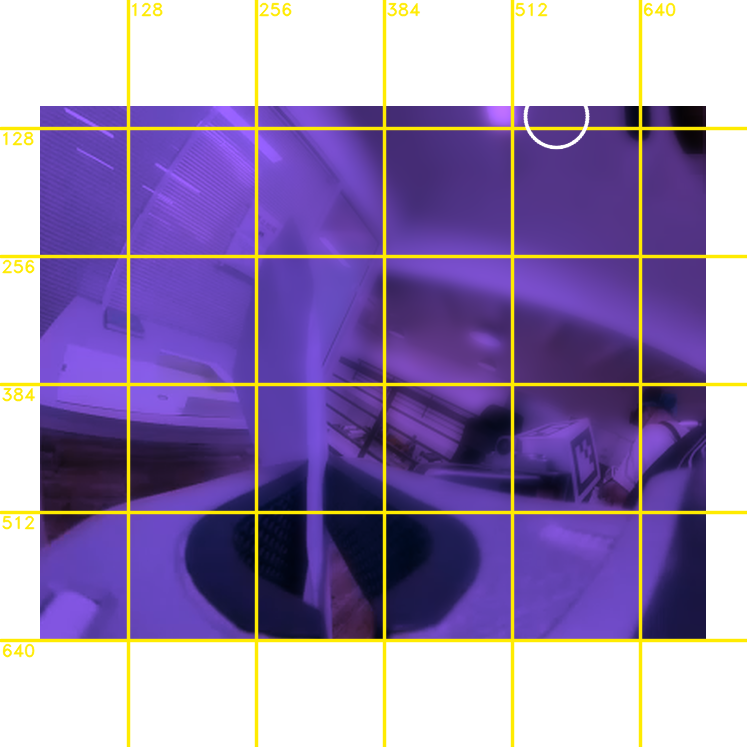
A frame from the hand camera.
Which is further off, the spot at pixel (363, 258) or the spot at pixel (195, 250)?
the spot at pixel (363, 258)
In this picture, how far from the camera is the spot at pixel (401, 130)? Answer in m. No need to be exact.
~1.6 m
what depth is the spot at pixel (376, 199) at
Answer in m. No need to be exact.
~1.9 m
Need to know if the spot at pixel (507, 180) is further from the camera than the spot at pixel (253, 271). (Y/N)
Y
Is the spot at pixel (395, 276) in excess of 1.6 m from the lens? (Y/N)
Y
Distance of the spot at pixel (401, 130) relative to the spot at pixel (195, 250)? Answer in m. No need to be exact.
~2.2 m
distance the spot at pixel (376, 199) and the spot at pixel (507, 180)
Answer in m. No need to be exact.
~1.3 m
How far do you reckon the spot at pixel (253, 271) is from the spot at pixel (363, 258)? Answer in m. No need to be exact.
~1.3 m
